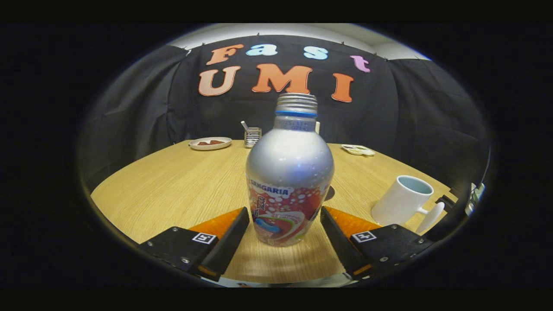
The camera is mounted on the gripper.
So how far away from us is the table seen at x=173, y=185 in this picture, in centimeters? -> About 26.7 centimeters from the camera.
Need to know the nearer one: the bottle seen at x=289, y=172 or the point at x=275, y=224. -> Should be the bottle seen at x=289, y=172.
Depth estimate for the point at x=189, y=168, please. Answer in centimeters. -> Around 36.4 centimeters.
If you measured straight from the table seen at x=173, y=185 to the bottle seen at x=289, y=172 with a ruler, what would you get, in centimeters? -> Roughly 32.4 centimeters in a straight line.
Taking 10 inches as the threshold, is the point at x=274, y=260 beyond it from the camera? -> no
